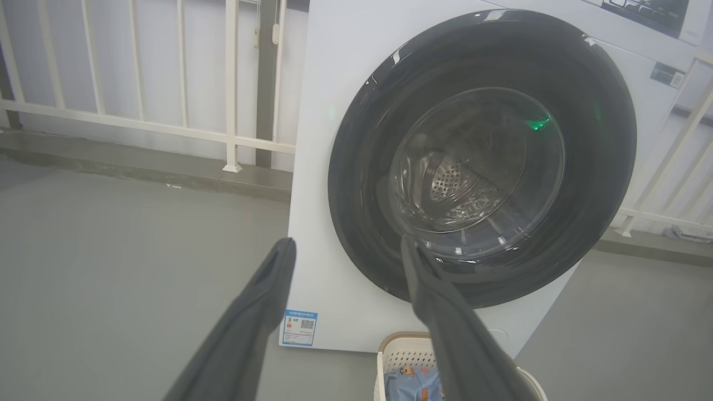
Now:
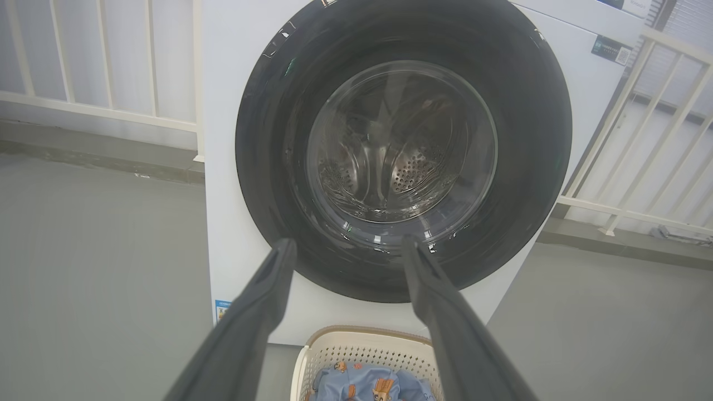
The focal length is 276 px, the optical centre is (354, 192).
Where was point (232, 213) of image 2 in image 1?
[312, 228]
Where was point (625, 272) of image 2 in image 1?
[644, 271]
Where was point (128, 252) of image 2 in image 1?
[176, 264]
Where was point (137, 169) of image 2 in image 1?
[168, 179]
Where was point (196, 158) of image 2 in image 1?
[225, 168]
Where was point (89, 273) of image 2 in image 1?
[142, 286]
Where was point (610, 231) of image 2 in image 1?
[627, 233]
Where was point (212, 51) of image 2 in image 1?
[312, 78]
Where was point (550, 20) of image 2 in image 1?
[617, 50]
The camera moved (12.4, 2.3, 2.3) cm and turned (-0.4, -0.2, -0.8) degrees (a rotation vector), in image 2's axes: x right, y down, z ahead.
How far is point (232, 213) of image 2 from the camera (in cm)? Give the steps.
Same point in image 1: (312, 228)
Lens distortion: small
Without the rotation = (312, 228) rotated by (0.4, 0.2, 0.8) degrees = (313, 225)
Disparity in x = 313 - 232 = 81 px
Pixels from centre = 313 - 354 = -41 px
Depth = (focal length · move right - pixels from centre · move ahead) / disparity = (276 · 12.4 - (-41) · 2.3) / 81 = (3422.4 - (-94.3)) / 81 = 3516.7 / 81 = 43.4 cm
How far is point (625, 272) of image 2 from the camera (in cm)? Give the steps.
Same point in image 1: (644, 271)
Lens distortion: too large to triangulate
Estimated depth ≈ 112.6 cm
